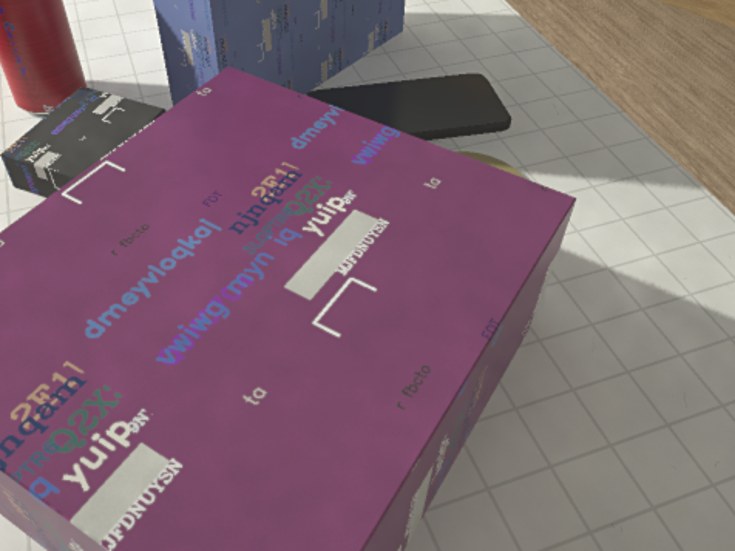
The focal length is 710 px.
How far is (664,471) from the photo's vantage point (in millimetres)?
346

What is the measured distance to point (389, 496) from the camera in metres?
0.236

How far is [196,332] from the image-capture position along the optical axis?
276 mm

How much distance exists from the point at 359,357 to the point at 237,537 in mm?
80

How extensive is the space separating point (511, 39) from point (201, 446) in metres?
0.483

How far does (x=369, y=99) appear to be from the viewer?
0.528 meters

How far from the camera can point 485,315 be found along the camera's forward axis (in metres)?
0.288

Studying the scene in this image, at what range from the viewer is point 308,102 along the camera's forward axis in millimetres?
382

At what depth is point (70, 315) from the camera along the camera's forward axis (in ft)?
0.916

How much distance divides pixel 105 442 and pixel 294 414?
0.214ft

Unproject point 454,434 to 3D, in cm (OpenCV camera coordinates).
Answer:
(3.6, 6.7, 30.3)

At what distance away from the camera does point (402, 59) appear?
22.91 inches

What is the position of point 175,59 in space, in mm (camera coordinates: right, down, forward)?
(-131, -147, 477)

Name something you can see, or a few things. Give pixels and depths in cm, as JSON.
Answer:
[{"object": "phone", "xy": [425, 105], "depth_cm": 52.5}, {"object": "box", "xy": [74, 139], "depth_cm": 45.1}, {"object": "can", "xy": [19, 2], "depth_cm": 44.7}]

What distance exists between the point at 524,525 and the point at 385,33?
414 mm
